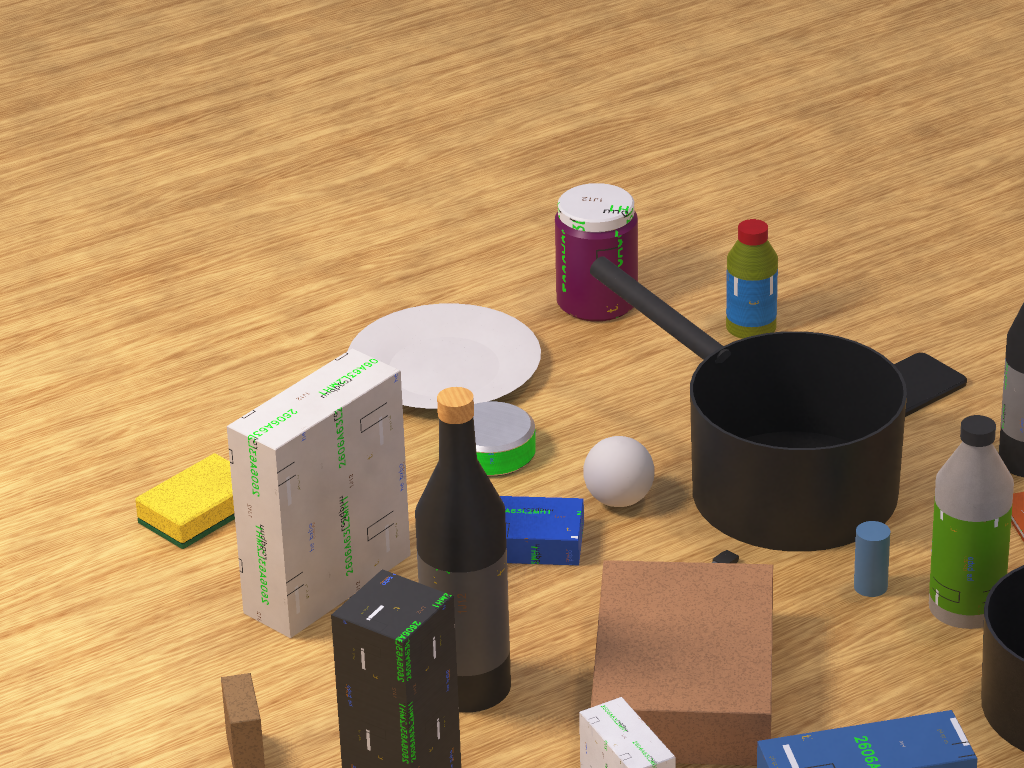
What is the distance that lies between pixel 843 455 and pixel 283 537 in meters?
0.511

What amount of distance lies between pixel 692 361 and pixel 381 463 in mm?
468

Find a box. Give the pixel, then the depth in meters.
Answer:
[544,530], 2.922 meters

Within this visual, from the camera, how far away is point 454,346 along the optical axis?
127.33 inches

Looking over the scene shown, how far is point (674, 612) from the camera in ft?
9.082

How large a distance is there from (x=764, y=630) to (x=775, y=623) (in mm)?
103

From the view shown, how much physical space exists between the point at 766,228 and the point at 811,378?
0.204m

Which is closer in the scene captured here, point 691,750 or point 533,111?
point 691,750

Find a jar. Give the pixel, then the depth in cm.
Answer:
[590, 238], 321.5 cm

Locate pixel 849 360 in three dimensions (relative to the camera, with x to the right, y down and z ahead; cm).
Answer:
(32.0, -2.2, 302.8)

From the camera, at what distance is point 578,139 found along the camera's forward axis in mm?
3597

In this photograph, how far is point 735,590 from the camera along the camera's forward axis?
2792 mm

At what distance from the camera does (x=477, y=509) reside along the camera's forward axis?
264.9 centimetres

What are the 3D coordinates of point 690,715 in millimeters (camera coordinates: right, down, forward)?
(148, 276, 2657)

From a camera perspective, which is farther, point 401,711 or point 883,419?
point 883,419

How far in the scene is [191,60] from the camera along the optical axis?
378.2 cm

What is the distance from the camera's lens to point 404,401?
3130 mm

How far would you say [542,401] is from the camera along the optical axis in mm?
3153
